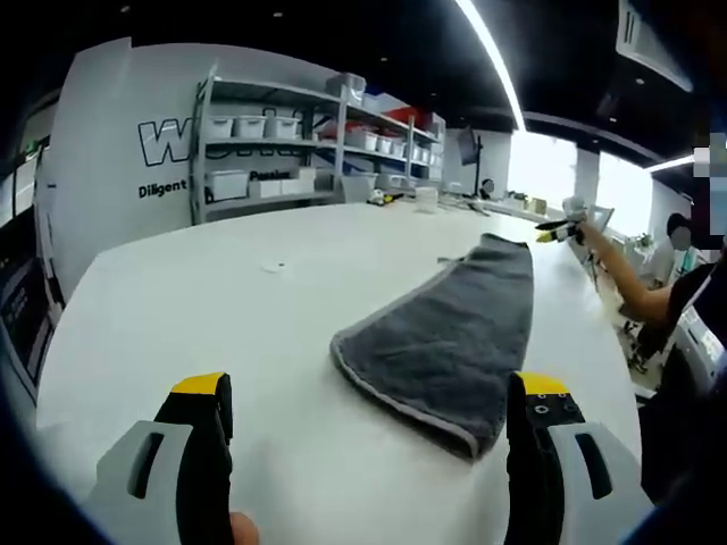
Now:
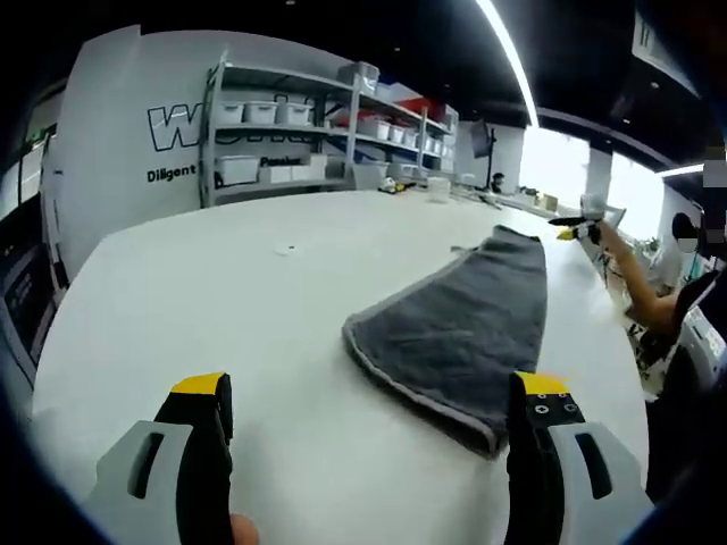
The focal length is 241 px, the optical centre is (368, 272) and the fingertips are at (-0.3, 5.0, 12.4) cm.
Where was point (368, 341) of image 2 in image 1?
[355, 356]
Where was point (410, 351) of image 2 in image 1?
[395, 364]
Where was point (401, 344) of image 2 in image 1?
[387, 358]
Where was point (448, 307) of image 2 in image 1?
[433, 319]
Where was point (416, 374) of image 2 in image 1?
[400, 385]
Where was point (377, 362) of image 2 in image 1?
[364, 375]
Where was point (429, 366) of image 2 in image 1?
[414, 377]
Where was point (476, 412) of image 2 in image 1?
[457, 419]
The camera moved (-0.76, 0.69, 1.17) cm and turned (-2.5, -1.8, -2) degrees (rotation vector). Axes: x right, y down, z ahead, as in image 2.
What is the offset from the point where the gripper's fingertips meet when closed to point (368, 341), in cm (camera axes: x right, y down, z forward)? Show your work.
Same point in image 1: (355, 356)
Lens distortion: small
Without the rotation = (355, 356) rotated by (2.5, 1.8, 2) degrees = (360, 344)
Shift in x = 360 - 368 = -8 px, too small to triangulate
Depth ≈ 19.9 cm
Right of the camera ≈ 0.0 cm
Down from the camera ≈ 5.9 cm
Offset = (right, down, depth) - fingertips = (0.0, 5.9, 19.9) - (-0.3, 5.0, 12.4) = (0.3, 0.9, 7.5) cm
Between the fingers? no
